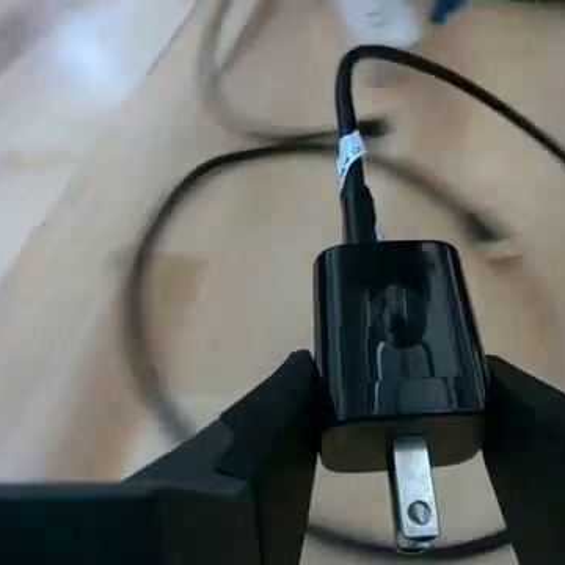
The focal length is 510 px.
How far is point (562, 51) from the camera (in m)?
0.42
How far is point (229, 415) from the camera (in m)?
0.07
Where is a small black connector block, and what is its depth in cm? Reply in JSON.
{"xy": [400, 360], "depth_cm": 9.1}
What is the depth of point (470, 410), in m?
0.09
